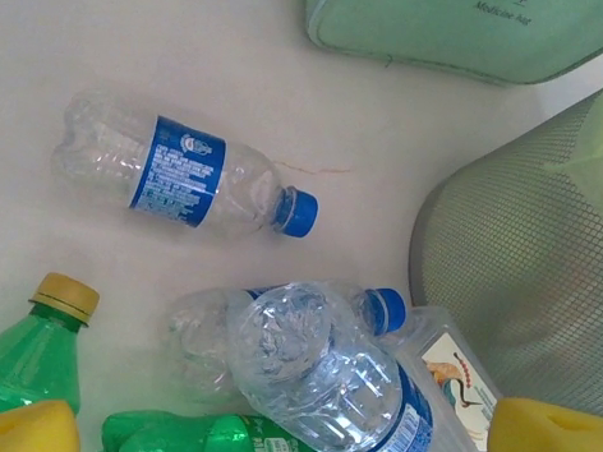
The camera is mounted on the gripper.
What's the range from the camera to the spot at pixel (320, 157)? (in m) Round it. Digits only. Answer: 0.38
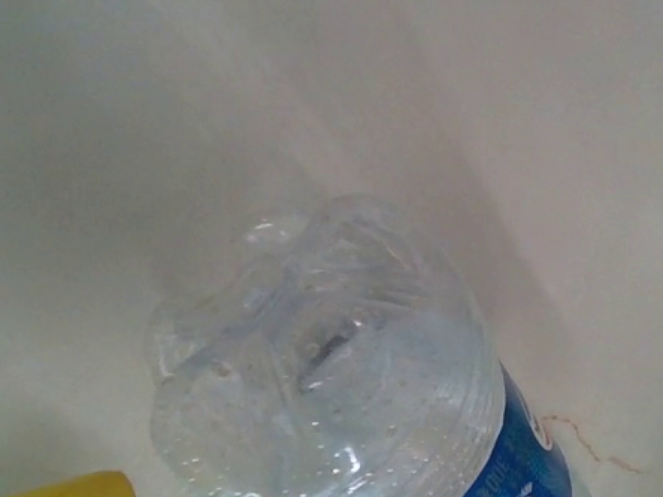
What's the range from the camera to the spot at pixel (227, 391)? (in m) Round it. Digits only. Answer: 0.09
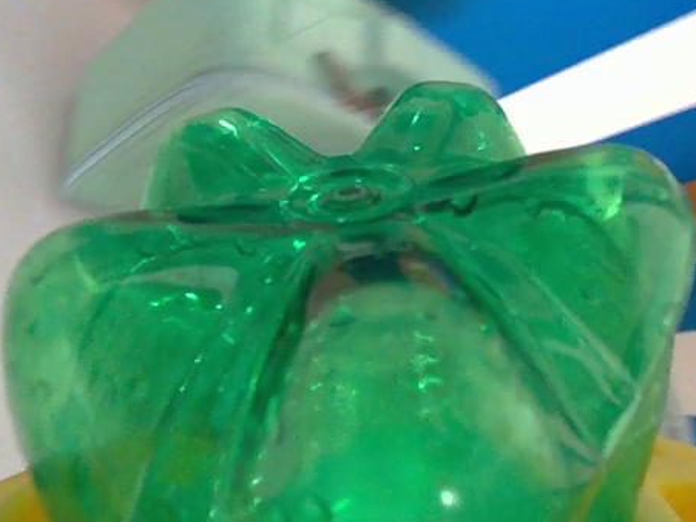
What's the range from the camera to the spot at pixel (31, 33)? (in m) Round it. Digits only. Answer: 0.44
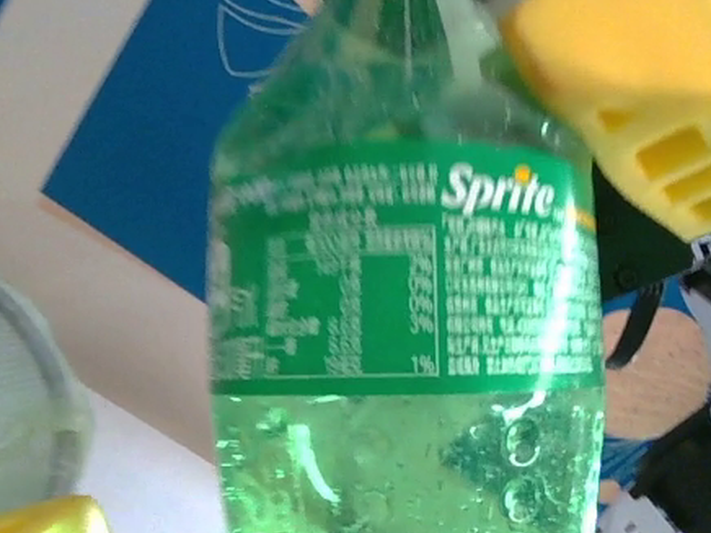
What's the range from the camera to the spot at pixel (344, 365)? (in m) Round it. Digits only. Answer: 0.08
